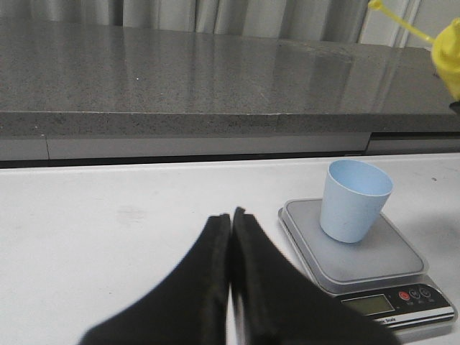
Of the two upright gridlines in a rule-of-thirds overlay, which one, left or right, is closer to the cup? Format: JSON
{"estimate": "right"}
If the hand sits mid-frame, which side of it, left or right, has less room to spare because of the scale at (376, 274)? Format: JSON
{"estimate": "right"}
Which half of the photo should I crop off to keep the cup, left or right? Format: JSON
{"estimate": "left"}
